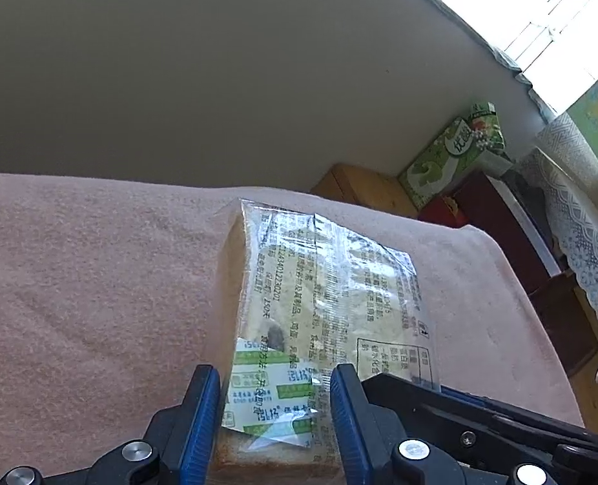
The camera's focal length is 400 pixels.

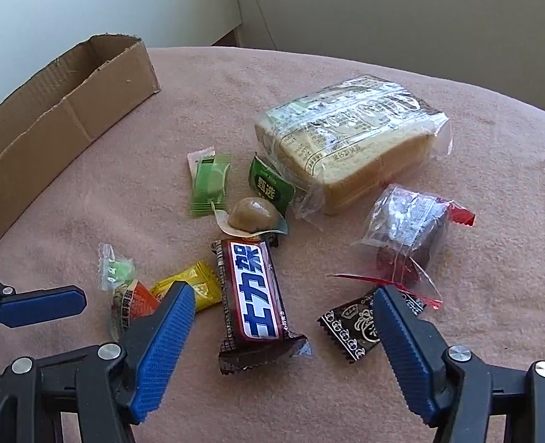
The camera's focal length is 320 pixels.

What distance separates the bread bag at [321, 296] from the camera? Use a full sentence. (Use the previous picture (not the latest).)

The camera sees the bread bag at [321, 296] at a depth of 140mm.

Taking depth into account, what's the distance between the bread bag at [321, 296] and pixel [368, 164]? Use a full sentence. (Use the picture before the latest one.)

The estimated distance from pixel [368, 164] to the bread bag at [321, 296] is 830mm.

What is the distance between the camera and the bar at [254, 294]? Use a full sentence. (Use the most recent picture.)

Relative to the camera, the bar at [254, 294] sits at a depth of 148mm.

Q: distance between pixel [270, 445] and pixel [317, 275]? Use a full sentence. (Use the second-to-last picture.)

Taking depth into account, pixel [270, 445] and pixel [317, 275] are 65mm apart.

